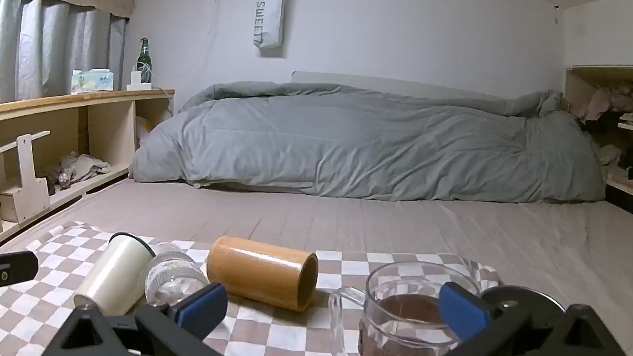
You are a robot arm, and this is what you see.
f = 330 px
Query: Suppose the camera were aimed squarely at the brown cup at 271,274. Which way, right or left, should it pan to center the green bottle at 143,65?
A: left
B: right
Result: A
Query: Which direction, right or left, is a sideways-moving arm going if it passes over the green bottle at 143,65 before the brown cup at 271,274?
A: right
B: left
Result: A
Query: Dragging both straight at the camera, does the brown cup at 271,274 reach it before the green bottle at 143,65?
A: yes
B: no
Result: A
